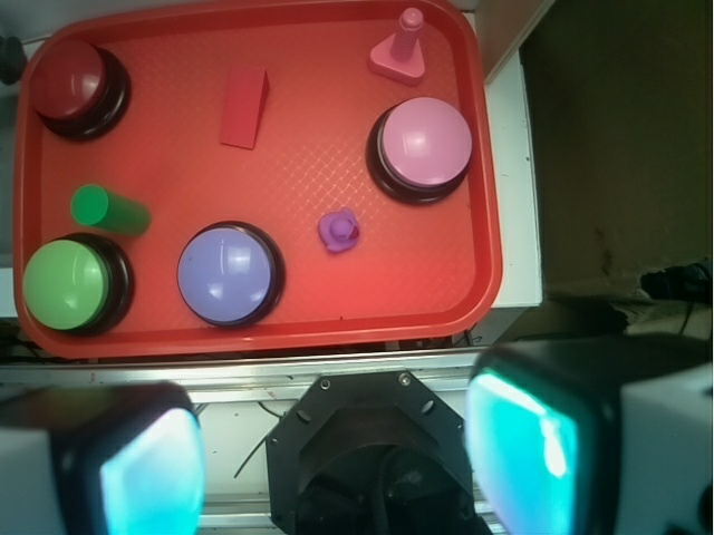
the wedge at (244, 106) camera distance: 30.7 centimetres
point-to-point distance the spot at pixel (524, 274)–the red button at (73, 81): 41.9 centimetres
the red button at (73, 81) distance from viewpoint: 28.2 centimetres
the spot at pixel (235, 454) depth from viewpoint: 30.7 centimetres
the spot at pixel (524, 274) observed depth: 32.3 centimetres
